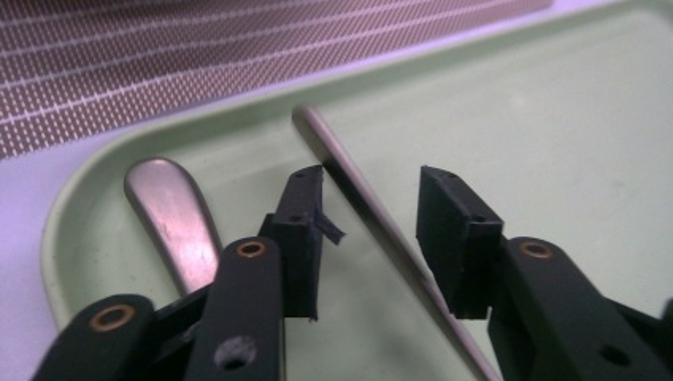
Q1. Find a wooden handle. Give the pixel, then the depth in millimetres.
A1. not found

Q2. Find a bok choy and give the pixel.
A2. not in frame

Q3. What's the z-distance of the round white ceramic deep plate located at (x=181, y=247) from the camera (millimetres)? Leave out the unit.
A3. no round white ceramic deep plate visible

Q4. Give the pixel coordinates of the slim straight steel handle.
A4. (x=357, y=191)

